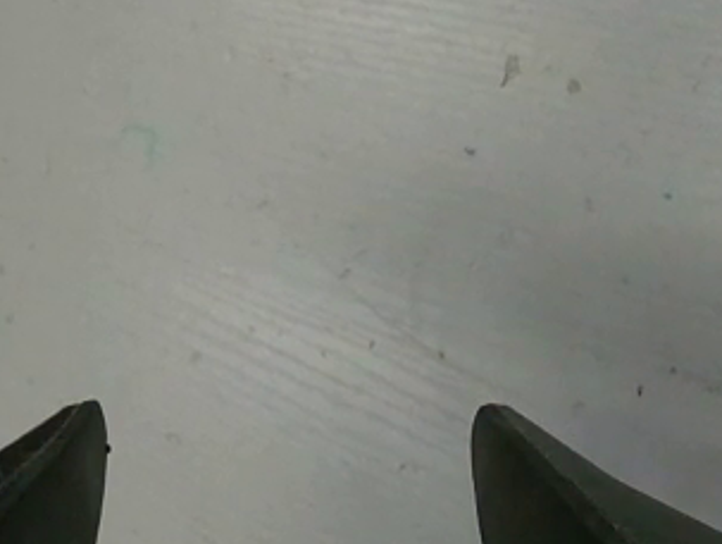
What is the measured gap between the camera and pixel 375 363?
0.236 m

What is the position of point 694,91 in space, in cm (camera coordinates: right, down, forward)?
(6.9, -3.7, 20.3)

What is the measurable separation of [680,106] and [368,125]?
0.238ft

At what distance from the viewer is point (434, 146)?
22.8cm

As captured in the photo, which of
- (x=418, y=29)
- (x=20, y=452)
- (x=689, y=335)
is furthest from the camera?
(x=418, y=29)

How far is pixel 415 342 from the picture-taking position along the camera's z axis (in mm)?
232

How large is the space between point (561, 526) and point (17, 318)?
8.98 inches

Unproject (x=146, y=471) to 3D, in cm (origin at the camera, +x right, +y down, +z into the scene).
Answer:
(-6.3, 5.8, 26.9)

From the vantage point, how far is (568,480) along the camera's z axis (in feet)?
0.358

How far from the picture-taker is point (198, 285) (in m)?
0.259

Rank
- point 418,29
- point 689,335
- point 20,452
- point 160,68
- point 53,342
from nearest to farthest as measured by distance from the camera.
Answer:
point 20,452
point 689,335
point 418,29
point 160,68
point 53,342

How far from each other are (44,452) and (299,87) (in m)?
0.147

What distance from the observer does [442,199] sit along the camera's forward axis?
0.746 ft

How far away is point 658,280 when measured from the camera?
0.679 ft

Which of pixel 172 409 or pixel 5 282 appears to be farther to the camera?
pixel 5 282

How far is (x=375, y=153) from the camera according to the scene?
0.769 ft

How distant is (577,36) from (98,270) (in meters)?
0.148

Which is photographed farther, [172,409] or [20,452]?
[172,409]

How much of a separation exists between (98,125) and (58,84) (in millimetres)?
20

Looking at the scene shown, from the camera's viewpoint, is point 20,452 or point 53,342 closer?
point 20,452

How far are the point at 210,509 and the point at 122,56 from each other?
13.1 centimetres

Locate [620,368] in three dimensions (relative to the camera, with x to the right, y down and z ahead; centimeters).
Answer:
(5.7, 2.2, 21.1)

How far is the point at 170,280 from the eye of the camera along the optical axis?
263 millimetres
